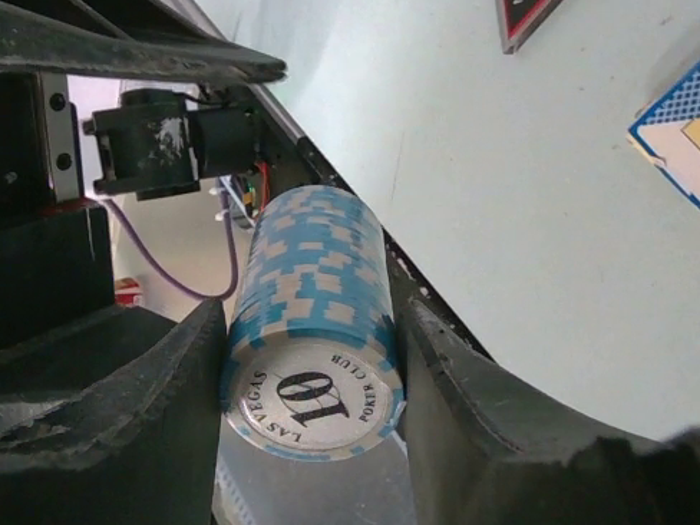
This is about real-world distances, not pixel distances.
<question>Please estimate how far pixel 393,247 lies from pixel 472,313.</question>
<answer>As the crow flies, pixel 393,247 to pixel 472,313 is 81 millimeters.</answer>
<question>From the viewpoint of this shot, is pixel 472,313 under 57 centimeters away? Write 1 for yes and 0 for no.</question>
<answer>1</answer>
